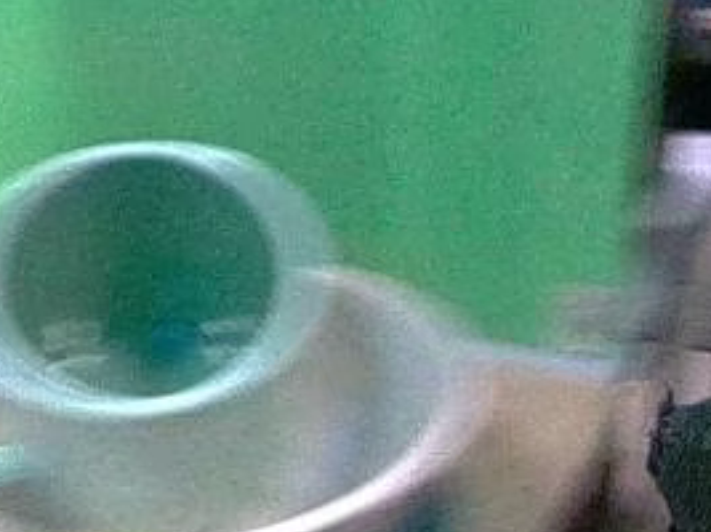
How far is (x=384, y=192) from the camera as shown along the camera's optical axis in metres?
0.406

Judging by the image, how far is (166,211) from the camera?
0.263 m

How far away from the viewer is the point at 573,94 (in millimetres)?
363

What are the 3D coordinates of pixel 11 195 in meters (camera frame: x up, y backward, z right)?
(0.017, -0.247, -0.080)

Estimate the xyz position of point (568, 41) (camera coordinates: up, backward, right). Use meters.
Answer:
(0.071, -0.359, 0.066)

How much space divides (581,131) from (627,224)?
0.035 meters

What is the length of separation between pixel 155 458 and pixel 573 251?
205 mm

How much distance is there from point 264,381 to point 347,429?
0.127ft

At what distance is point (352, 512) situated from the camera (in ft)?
0.657

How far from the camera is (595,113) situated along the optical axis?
1.189 ft

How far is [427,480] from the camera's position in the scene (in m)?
0.215

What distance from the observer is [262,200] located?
0.822 feet

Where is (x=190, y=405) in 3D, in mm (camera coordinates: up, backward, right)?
(-28, -216, -34)

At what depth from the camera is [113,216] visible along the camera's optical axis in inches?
10.33

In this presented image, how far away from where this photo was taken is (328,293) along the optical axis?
0.283 m
